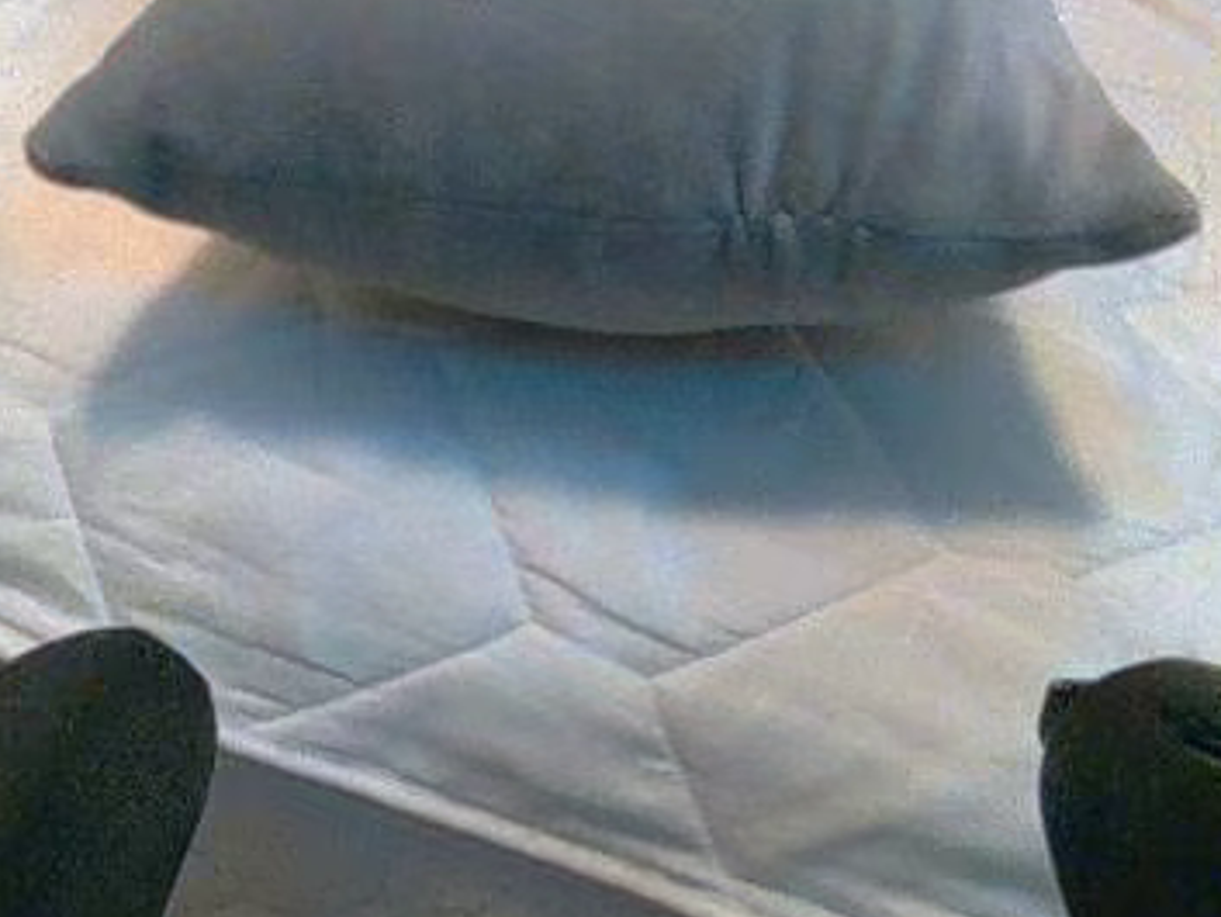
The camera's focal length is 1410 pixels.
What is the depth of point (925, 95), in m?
0.296
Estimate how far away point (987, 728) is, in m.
0.342
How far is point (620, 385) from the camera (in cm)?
38.8
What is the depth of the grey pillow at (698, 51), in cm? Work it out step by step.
True size ≈ 21.7 cm
Edges: (112, 51), (1073, 51)
Apparent size = 1073 − 112 = 961 px
Depth = focal length × true size / apparent size = 1410 × 21.7 / 961 = 31.8 cm
